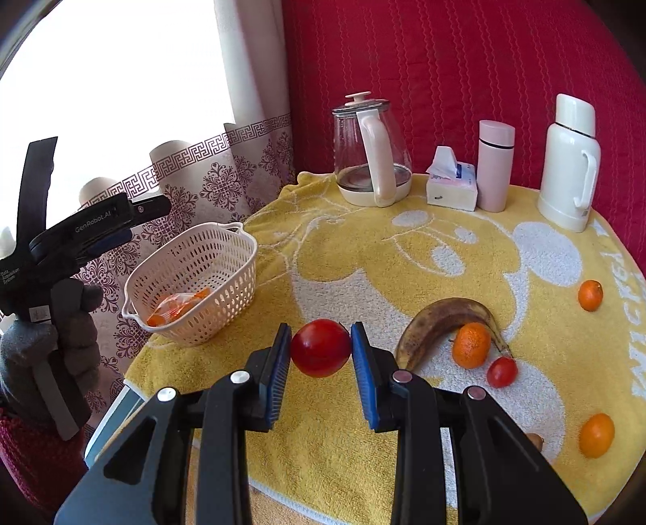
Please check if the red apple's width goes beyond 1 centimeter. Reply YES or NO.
YES.
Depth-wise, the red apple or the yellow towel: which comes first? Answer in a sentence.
The red apple is nearer the lens.
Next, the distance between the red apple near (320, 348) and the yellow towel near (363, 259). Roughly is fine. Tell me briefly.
About 23 centimeters.
